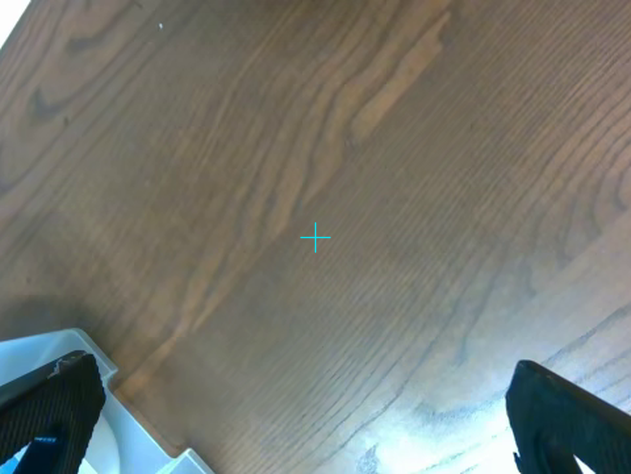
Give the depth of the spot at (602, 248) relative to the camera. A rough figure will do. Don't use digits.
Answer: Twelve inches.
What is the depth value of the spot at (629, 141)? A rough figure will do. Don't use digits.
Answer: Twelve inches.
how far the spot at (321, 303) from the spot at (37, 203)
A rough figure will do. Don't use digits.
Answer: Twelve inches.
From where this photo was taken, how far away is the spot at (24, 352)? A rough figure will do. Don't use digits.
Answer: Fourteen inches.
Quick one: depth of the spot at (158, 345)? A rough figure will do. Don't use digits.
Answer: Sixteen inches.
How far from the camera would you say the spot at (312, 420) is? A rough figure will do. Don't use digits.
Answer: Fifteen inches.
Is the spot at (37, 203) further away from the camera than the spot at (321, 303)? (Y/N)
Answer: Y.
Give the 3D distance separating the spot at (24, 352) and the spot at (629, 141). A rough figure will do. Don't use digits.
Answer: Twenty inches.
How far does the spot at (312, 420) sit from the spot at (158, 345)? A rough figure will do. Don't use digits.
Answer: Six inches.
